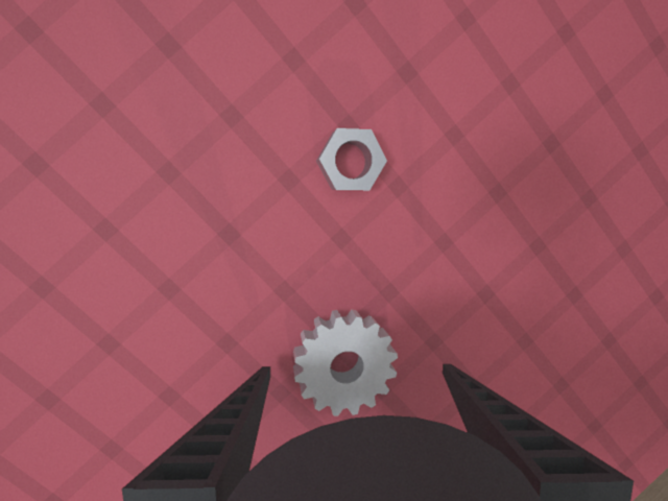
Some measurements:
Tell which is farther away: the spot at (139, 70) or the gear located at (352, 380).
gear located at (352, 380)
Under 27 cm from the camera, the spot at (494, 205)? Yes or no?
Yes.
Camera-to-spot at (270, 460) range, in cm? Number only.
8.0
